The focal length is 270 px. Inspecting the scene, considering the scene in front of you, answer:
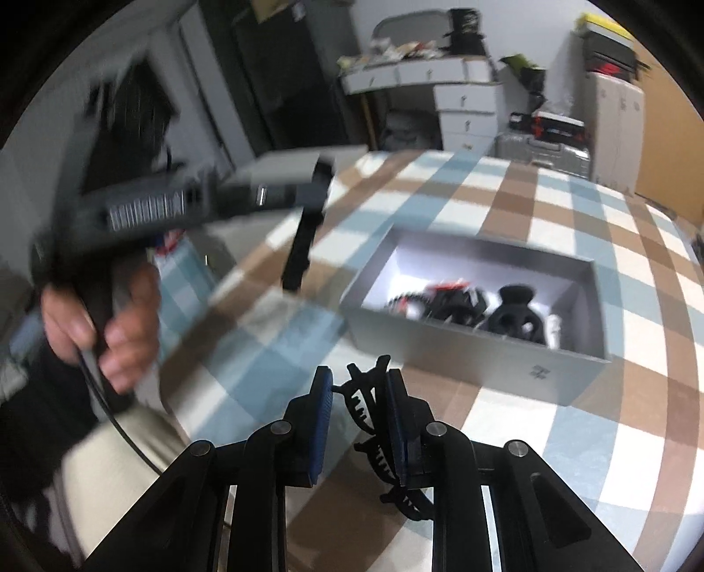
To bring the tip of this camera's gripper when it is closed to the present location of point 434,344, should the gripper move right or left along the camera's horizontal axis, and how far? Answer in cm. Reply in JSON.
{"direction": "right", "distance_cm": 4.7}

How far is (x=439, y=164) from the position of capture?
1.556 feet

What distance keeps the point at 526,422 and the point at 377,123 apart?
2.071m

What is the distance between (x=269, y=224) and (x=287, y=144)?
7.006 ft

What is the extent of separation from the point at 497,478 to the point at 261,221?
0.431 metres

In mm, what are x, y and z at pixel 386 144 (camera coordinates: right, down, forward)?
(179, -1122, 1637)

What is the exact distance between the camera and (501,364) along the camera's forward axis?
0.481 feet

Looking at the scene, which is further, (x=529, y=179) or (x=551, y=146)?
(x=551, y=146)

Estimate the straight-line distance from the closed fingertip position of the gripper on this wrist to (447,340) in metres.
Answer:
0.061

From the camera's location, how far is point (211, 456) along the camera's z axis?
61 millimetres

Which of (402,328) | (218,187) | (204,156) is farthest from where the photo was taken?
(204,156)

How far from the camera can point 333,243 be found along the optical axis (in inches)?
13.85

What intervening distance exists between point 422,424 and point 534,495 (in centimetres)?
4.4

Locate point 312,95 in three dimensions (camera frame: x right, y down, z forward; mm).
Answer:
(-340, -1492, 1473)

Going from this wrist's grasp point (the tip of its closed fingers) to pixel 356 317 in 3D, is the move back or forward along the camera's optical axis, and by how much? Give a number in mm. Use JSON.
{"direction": "forward", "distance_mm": 66}

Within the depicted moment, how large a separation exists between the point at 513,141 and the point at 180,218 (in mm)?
1320

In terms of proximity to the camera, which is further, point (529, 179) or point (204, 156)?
point (204, 156)

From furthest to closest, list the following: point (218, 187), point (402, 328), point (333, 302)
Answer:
1. point (333, 302)
2. point (402, 328)
3. point (218, 187)

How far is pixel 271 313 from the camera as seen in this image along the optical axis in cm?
28.8

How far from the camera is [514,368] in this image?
0.144 metres

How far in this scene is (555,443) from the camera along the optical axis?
135 millimetres

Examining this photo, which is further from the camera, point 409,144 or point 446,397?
point 409,144

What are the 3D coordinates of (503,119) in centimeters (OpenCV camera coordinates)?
(81.6, -106.2, 111.8)

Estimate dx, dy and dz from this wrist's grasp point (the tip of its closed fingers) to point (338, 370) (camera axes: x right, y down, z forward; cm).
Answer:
(-2.0, 1.7, 9.3)

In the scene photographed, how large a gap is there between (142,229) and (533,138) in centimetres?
134.0

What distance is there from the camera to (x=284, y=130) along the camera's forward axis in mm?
1905

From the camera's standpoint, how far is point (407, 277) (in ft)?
0.890
